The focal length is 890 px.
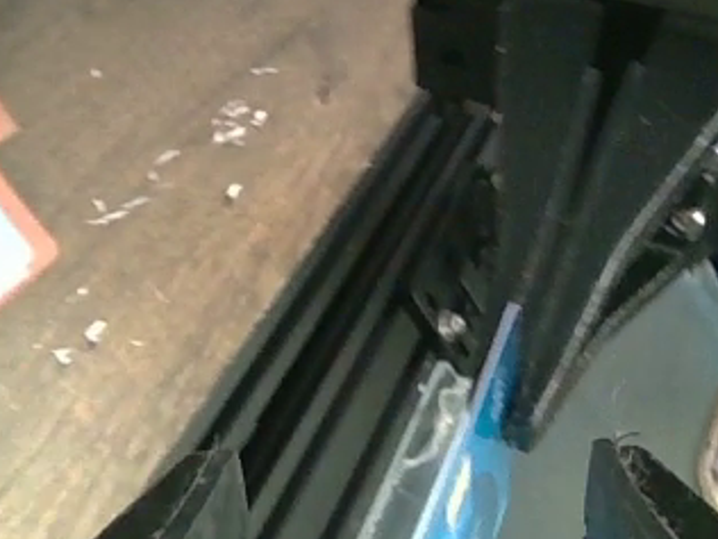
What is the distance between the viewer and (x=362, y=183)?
0.46 metres

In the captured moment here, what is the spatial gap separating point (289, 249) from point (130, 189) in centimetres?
8.7

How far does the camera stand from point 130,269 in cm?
34.1

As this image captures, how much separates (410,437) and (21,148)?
0.755 ft

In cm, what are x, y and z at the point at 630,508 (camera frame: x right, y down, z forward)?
(2.5, 2.2, 8.4)

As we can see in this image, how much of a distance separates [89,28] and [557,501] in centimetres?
38.6

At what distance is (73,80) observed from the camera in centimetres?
33.3

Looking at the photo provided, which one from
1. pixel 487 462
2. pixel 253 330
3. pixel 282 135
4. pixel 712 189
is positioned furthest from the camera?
pixel 282 135

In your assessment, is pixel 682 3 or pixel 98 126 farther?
pixel 98 126

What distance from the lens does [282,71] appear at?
1.390ft

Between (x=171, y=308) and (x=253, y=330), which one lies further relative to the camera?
(x=253, y=330)

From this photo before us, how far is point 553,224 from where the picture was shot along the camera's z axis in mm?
153

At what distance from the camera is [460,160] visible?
0.52 m

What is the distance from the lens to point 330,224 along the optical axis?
17.07 inches

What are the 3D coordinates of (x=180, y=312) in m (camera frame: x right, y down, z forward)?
(-0.069, 0.016, 0.356)

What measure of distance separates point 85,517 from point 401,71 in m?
0.30

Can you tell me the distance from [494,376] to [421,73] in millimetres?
82

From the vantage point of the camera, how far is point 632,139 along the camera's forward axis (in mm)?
151

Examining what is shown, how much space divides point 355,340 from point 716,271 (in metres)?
0.56

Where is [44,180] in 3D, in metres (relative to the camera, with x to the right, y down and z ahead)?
(-0.110, -0.032, 0.318)

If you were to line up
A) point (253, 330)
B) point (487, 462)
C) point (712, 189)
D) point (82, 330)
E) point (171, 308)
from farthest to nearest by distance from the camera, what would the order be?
point (253, 330) > point (171, 308) > point (82, 330) > point (712, 189) > point (487, 462)

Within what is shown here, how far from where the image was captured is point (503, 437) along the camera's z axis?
151 millimetres
